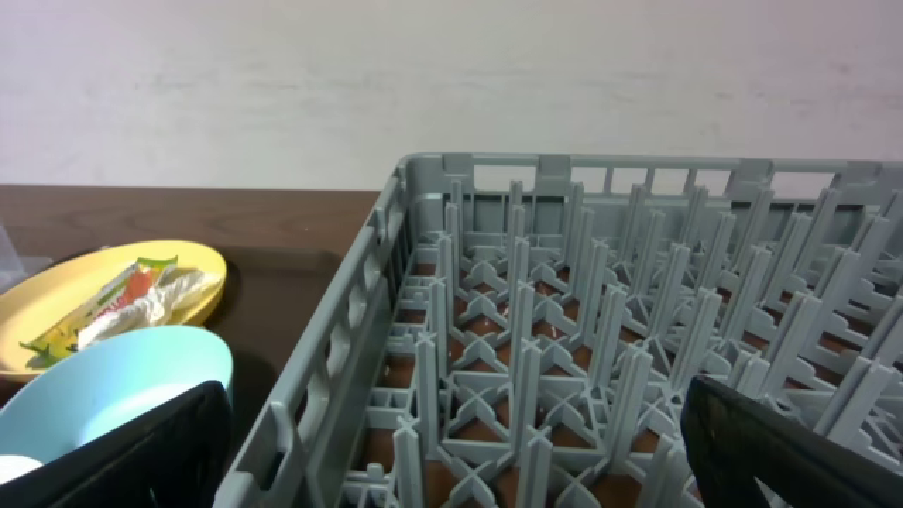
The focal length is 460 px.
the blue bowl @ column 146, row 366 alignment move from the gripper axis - 20.0 cm left, then 12.2 cm down
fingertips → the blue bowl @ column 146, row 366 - 28.8 cm
